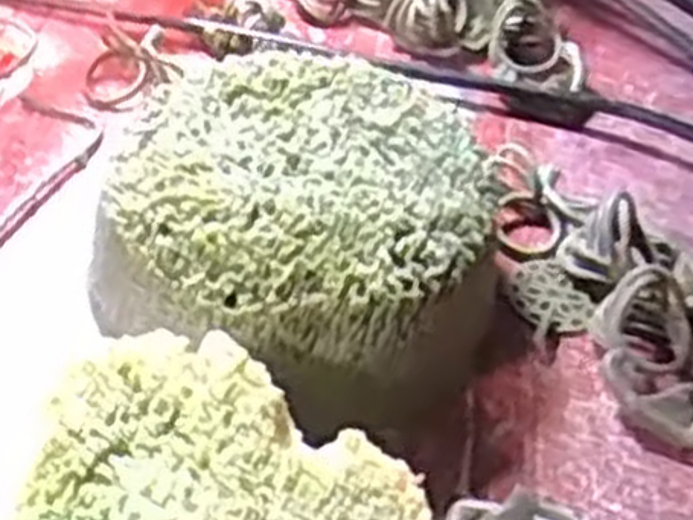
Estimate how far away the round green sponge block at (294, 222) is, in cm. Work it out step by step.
Edge pixels: (88, 268), (498, 268)
Real size ≈ 11.0 cm
Size in pixels = 498 - 88 = 410 px
Focal length ≈ 1140 px
Depth = focal length * real size / size in pixels = 1140 * 11.0 / 410 = 30.6 cm
